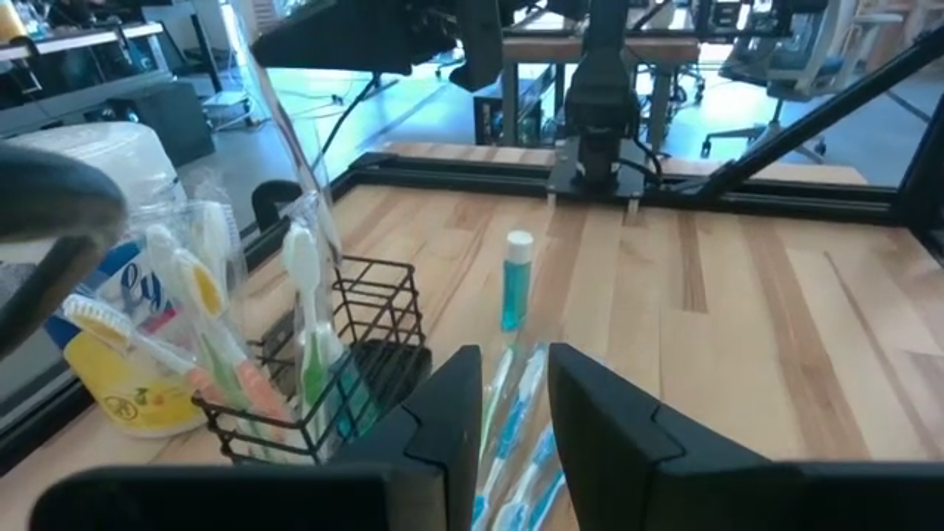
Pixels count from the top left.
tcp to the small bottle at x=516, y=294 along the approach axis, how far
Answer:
about 29.3 centimeters
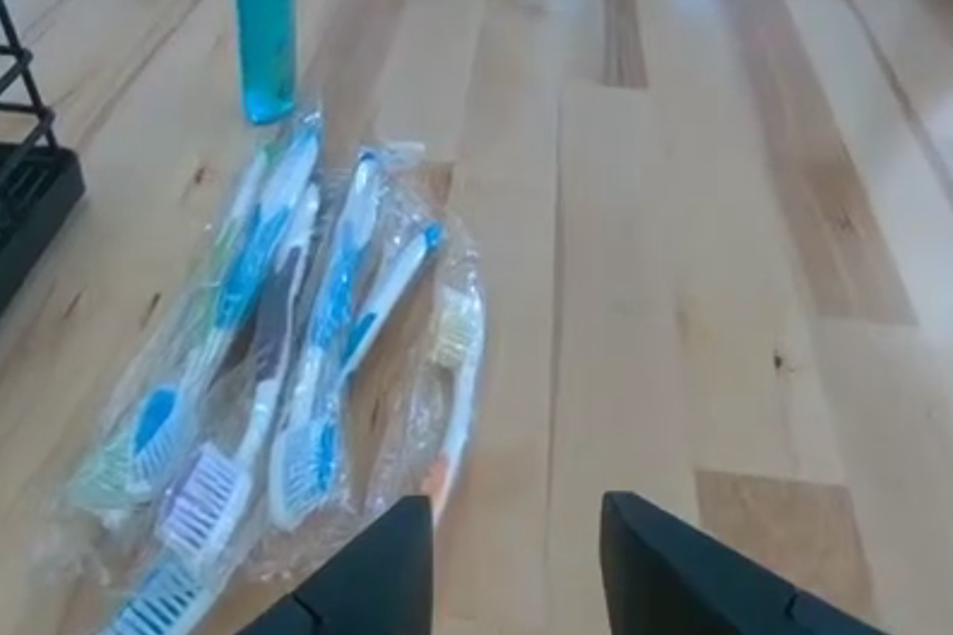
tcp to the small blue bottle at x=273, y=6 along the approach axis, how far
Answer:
about 24.3 centimeters
